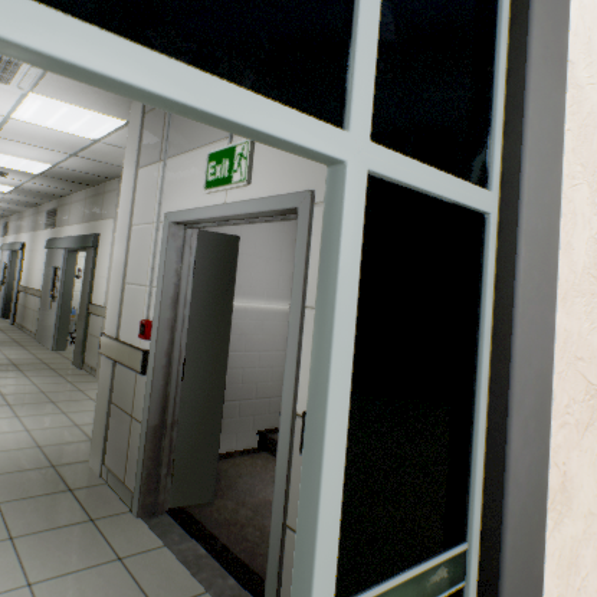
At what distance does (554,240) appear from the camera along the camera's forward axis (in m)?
1.68

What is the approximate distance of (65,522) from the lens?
10.1 ft

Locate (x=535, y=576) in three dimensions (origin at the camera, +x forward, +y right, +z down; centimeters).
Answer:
(168, 75, 88)

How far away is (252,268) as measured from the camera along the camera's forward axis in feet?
15.8

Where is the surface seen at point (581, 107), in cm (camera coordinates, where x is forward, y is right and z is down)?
(189, 111, -77)

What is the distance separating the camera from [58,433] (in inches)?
183

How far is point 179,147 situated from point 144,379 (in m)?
1.75

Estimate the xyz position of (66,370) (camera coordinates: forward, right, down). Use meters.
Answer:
(7.52, -3.93, 1.19)

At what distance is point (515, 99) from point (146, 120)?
3.15m

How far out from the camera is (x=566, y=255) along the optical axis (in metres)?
1.84

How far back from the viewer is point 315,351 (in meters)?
1.10

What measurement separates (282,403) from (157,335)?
4.58 feet

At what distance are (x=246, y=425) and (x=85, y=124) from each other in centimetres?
369

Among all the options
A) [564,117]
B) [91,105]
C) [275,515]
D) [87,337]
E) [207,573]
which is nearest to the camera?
[564,117]

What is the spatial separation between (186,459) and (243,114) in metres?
3.18

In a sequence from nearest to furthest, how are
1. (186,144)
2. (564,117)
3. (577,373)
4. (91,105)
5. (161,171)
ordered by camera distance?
(564,117)
(577,373)
(186,144)
(161,171)
(91,105)

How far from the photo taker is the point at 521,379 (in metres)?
1.55

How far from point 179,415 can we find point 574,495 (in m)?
2.45

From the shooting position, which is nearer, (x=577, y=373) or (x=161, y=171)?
(x=577, y=373)

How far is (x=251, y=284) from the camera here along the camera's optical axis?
4.83m

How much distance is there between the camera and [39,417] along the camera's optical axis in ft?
16.5

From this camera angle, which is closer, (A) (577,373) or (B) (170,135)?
(A) (577,373)

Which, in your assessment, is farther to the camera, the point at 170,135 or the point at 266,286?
the point at 266,286
